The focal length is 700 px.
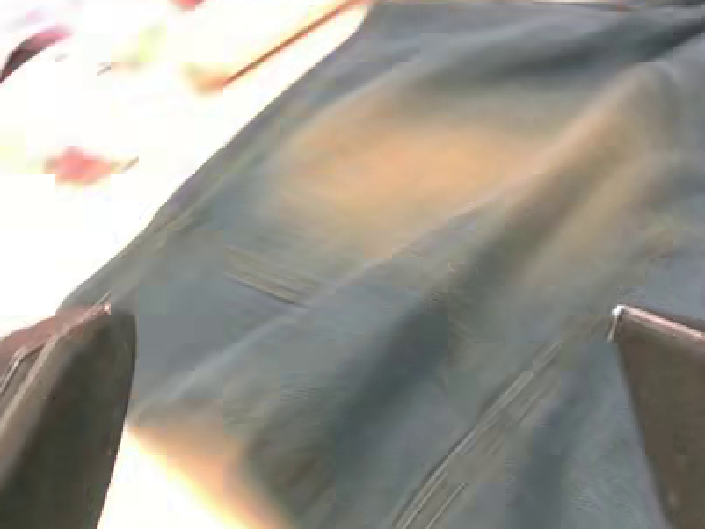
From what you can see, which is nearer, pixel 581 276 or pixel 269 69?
pixel 581 276

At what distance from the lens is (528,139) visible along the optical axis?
262 millimetres

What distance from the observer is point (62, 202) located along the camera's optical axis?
363 millimetres

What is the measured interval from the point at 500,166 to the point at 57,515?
8.69 inches

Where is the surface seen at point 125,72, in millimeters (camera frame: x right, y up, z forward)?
(-117, 98, 357)

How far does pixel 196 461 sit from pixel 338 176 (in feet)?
0.436

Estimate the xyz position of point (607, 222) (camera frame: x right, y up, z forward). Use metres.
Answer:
(0.081, 0.013, 0.225)

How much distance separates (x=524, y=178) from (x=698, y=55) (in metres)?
0.080

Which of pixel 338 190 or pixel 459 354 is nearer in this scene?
pixel 459 354

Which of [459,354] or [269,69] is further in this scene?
[269,69]

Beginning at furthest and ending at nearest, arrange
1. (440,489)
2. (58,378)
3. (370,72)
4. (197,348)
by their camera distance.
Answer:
(370,72) > (197,348) > (440,489) > (58,378)

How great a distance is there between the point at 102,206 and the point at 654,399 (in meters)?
0.314

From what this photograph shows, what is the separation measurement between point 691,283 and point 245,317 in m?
0.147

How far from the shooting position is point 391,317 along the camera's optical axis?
223 mm

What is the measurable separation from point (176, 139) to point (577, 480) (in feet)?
0.901

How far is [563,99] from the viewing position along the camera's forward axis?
27.1 cm

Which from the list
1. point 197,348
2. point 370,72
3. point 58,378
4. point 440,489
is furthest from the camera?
point 370,72

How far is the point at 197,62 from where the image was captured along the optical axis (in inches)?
15.34

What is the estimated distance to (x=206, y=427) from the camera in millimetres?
224

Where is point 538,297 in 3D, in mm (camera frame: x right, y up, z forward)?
(57, -10, 215)

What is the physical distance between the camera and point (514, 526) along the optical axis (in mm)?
174

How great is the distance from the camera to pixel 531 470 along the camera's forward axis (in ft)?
0.599

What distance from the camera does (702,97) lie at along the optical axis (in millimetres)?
245
